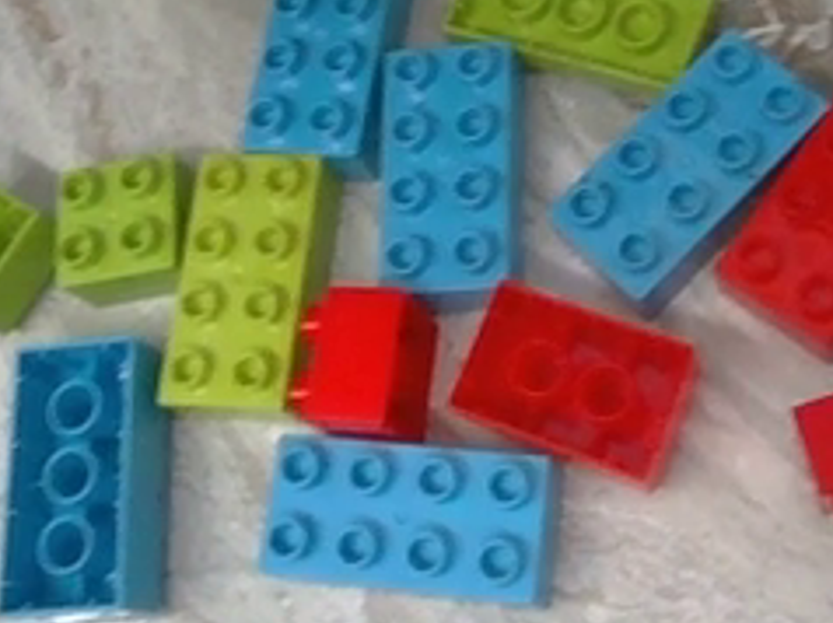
**Please say whether the red lego at (589, 386) appears left or right of the blue brick at (365, 512) in the photo. Answer in JSON.**
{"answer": "right"}

**quick one: in the image, would the blue brick at (365, 512) go down or up to get to the red lego at (589, 386)? Answer in JSON.**
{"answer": "up"}

**Would the robot find the blue brick at (365, 512) narrow enough for its fingers, which open to 2.9 in? Answer in JSON.**
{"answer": true}

**Is the red lego at (589, 386) narrow enough relative to a 2 in gripper opening? Answer in JSON.**
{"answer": true}

